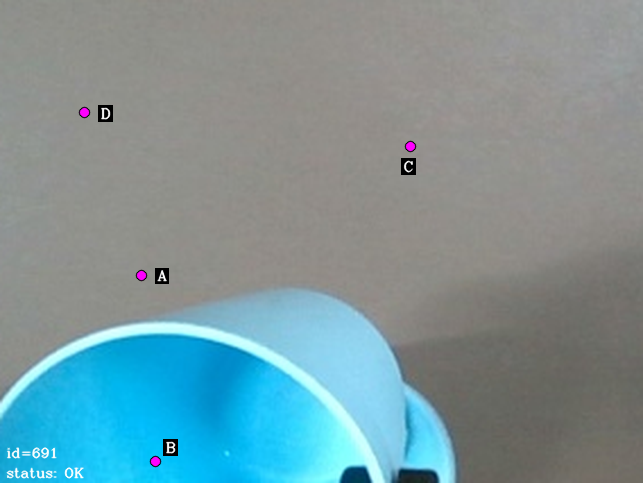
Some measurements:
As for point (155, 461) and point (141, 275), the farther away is point (141, 275).
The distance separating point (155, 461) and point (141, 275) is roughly 17.9cm.
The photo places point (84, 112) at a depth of 37.6cm.
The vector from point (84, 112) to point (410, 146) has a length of 13.5cm.
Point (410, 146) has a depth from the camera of 37.4cm.
